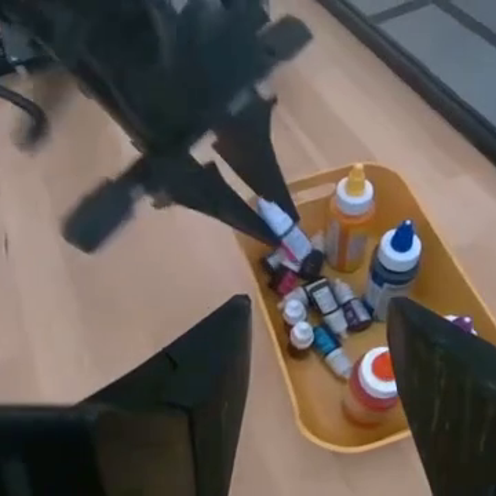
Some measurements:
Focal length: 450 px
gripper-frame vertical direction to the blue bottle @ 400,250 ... down
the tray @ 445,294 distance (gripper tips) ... 25.6 centimeters
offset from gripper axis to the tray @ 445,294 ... 11.8 centimeters to the right, then 9.6 centimeters down
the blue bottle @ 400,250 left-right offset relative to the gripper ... 7.4 centimeters to the right
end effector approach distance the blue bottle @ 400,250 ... 18.5 centimeters
